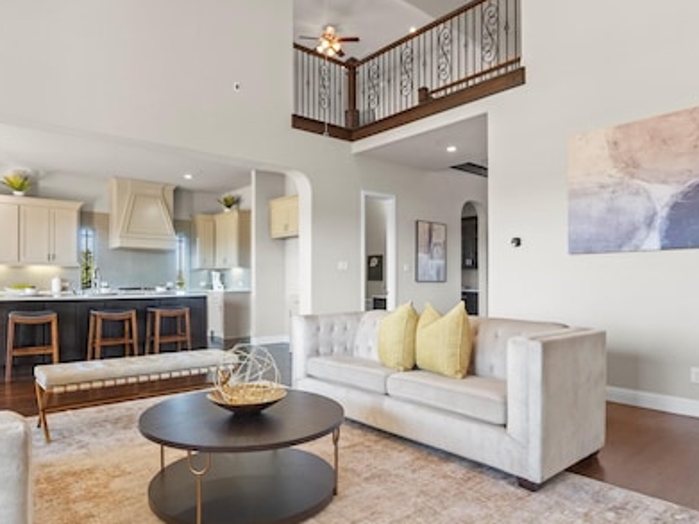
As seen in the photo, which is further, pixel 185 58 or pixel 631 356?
pixel 185 58

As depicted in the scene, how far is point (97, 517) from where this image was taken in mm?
2092

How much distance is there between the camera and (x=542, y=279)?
476 centimetres

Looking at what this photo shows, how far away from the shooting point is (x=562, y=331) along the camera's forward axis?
2827 mm

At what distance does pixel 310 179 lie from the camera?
6.26 metres

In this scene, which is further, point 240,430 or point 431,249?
point 431,249

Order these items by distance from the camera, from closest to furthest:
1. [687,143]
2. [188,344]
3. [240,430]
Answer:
[240,430] → [687,143] → [188,344]

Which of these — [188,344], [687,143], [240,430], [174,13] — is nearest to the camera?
[240,430]

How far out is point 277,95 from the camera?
19.3 ft

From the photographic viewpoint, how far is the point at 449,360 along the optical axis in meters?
3.06

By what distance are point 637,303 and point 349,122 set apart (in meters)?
4.32

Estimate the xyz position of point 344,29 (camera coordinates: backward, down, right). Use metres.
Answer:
(-8.32, -4.06, -0.12)

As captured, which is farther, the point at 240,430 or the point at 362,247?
the point at 362,247

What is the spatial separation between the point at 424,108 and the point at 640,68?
89.7 inches

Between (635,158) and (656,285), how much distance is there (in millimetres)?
1056

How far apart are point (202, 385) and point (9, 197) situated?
4.92 m

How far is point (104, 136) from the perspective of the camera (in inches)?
177

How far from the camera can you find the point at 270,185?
8.03 meters

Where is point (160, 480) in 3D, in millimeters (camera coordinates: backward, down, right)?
(-2354, 1110, -970)

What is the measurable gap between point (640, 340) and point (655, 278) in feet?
1.76

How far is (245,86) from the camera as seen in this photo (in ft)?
18.2

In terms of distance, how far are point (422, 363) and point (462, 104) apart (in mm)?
3403

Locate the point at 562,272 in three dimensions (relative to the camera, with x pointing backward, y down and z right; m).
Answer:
(-4.61, 0.10, 1.98)
